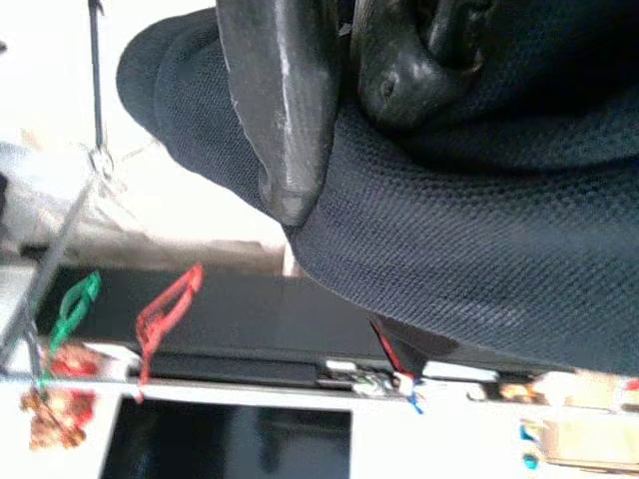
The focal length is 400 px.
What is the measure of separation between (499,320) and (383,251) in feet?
0.086

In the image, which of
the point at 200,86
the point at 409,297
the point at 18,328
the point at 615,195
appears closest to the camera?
the point at 615,195

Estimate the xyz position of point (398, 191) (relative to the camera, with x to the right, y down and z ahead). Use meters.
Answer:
(0.013, -0.009, 0.064)

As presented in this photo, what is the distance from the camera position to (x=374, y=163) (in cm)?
6.5

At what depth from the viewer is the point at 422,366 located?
2.711 ft

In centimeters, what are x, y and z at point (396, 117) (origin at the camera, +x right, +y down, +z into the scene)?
(1.2, -2.1, 6.3)

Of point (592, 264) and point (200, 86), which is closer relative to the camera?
point (592, 264)

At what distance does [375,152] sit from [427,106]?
0.034 ft

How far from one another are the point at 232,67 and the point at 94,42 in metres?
1.046

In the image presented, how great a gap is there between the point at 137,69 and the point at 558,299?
0.135m

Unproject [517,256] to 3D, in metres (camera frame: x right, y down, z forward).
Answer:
(0.032, 0.001, 0.064)

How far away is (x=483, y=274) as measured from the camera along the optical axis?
6.9cm

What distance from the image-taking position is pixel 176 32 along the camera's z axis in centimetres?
12.6

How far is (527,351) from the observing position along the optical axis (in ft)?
0.258

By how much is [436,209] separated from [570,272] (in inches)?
0.97

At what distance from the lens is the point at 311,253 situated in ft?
0.296

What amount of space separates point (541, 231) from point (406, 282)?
0.079 ft

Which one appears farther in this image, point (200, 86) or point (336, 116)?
point (200, 86)

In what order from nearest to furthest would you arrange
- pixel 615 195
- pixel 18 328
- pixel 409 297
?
pixel 615 195 < pixel 409 297 < pixel 18 328

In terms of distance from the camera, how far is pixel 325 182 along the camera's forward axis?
0.075m

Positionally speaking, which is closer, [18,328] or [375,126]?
[375,126]

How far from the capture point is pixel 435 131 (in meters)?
0.063

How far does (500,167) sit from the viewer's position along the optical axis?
0.061 m
